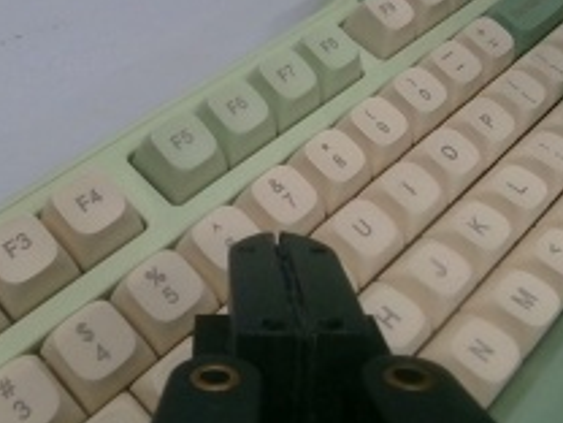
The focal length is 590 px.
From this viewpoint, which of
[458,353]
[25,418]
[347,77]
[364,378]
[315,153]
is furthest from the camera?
[347,77]

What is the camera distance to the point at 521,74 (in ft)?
0.626

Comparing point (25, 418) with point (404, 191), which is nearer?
point (25, 418)

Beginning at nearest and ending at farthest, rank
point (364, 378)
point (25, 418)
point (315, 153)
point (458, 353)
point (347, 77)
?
point (364, 378)
point (25, 418)
point (458, 353)
point (315, 153)
point (347, 77)

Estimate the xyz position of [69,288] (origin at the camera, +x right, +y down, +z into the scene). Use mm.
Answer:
(-48, 17, 126)

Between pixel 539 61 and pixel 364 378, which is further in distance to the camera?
pixel 539 61

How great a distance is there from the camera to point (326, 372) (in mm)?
76

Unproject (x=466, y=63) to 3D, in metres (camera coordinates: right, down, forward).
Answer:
(0.055, -0.044, 0.186)

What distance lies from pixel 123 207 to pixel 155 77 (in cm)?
9.4

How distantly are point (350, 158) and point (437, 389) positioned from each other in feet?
0.307

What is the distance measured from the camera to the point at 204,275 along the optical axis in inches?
5.13

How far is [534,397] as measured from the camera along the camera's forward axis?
0.129 meters

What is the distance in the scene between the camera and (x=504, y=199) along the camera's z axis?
0.528ft

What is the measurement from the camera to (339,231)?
144 millimetres

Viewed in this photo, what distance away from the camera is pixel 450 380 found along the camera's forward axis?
71mm

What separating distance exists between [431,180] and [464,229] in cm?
1.6

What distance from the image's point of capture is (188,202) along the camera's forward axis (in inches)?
5.76

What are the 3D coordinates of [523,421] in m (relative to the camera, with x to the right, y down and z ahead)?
(0.050, 0.044, 0.125)

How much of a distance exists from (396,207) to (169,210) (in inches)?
2.26

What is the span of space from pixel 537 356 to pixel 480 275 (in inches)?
0.88

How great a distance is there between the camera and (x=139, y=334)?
121 mm

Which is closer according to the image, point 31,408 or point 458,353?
point 31,408
